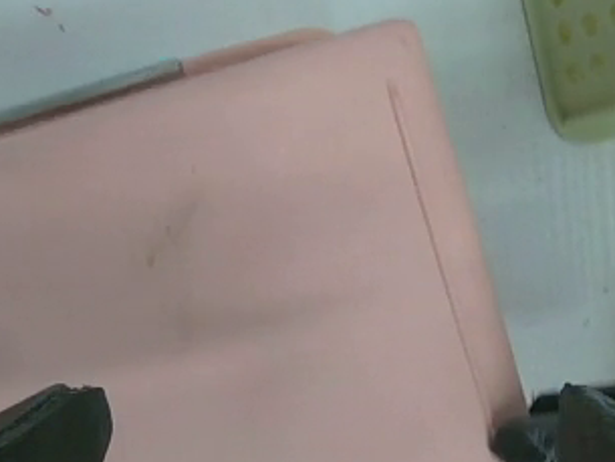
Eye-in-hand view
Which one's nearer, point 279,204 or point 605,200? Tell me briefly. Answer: That's point 279,204.
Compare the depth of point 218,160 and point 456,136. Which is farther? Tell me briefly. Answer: Probably point 456,136.
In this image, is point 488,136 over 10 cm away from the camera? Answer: Yes.
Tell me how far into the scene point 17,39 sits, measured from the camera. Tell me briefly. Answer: Depth: 27.3 cm.
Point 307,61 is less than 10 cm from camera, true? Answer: No.
